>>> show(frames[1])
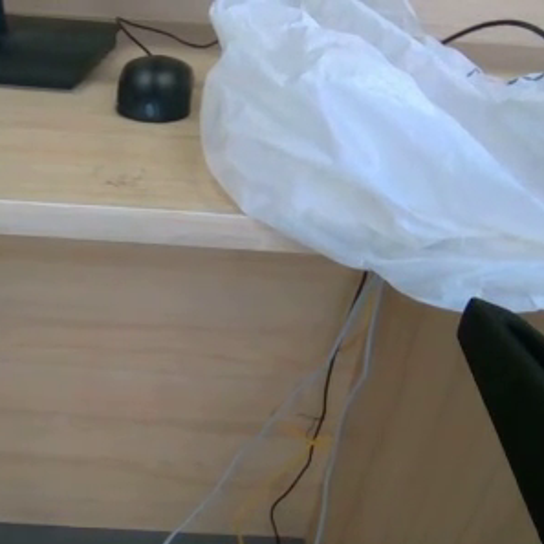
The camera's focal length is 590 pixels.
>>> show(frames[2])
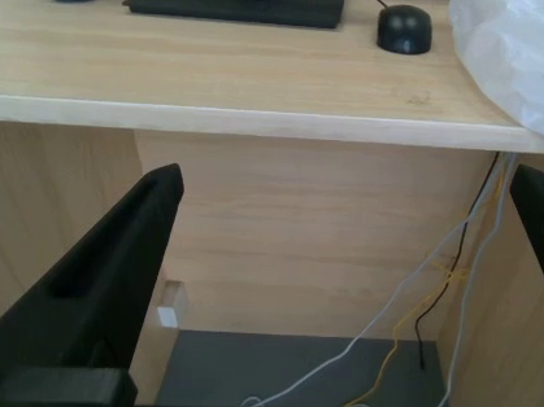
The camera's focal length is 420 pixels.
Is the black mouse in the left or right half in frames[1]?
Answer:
Left.
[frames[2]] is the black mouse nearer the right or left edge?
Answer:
Right.
